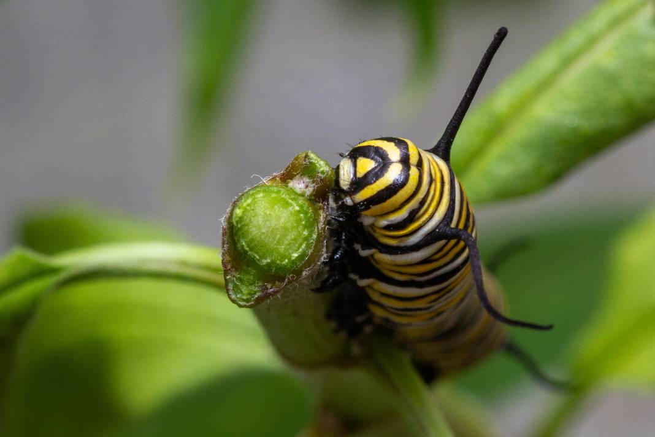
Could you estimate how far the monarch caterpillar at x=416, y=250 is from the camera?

roughly 6.4 cm

